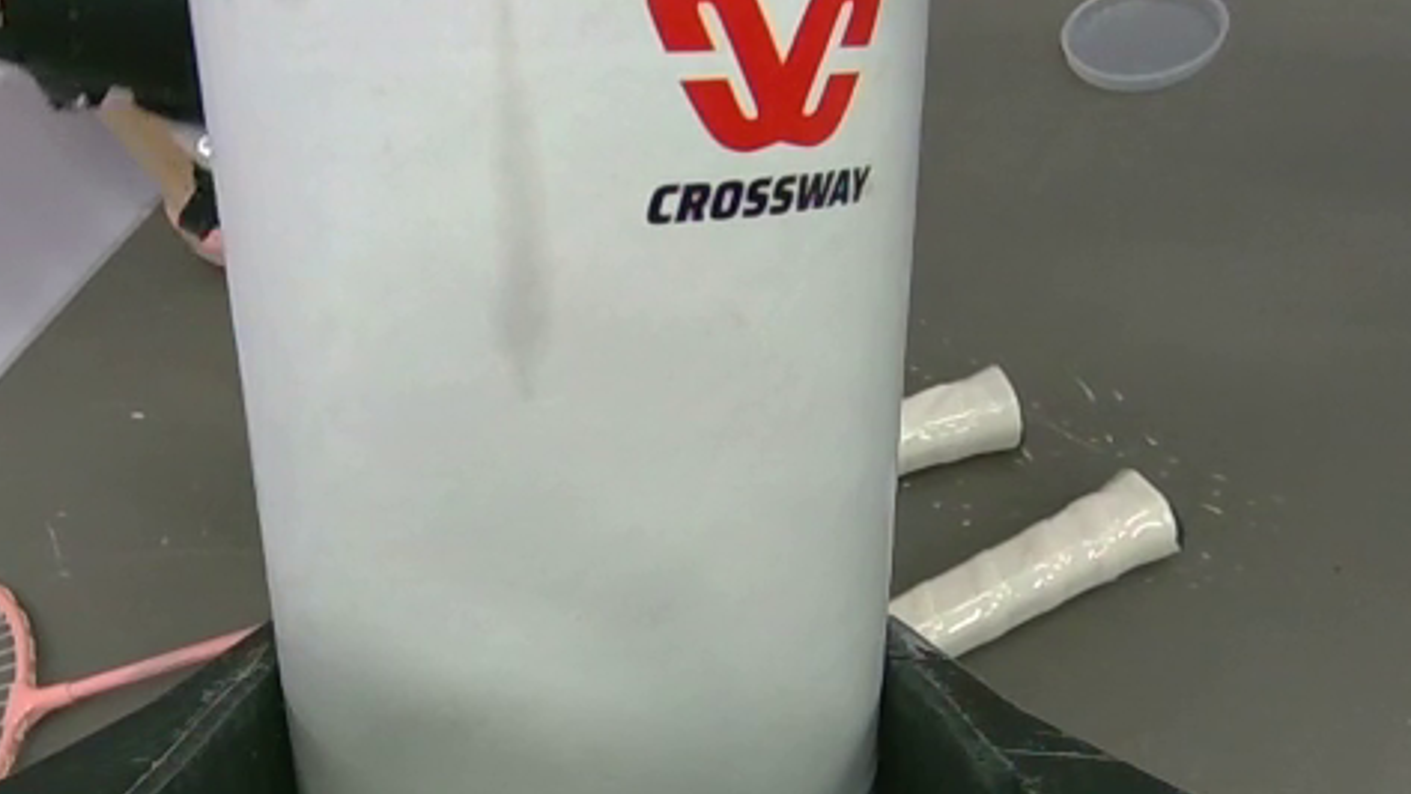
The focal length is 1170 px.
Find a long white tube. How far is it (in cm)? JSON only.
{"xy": [562, 46], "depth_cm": 8.2}
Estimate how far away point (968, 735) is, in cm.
10.2
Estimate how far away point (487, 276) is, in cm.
8.8
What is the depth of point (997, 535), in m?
0.405
